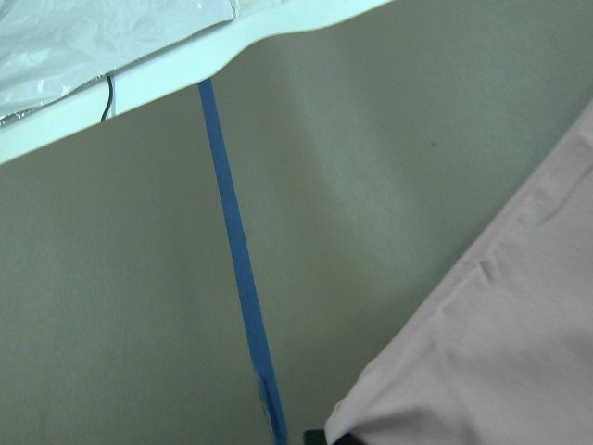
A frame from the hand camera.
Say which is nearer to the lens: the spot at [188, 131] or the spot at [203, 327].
the spot at [203, 327]
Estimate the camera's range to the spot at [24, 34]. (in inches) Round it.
23 inches
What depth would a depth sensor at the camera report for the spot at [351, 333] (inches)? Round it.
8 inches
